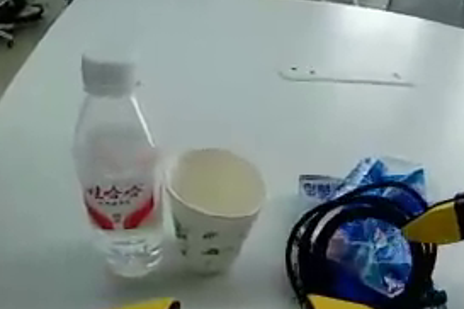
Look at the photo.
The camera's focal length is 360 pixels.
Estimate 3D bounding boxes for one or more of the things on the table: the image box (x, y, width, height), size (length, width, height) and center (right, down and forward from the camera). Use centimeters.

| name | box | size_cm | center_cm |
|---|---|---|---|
| clear plastic water bottle | [73, 54, 90, 224] | [4.9, 2.1, 17.2] | [-6.9, 2.8, 21.8] |

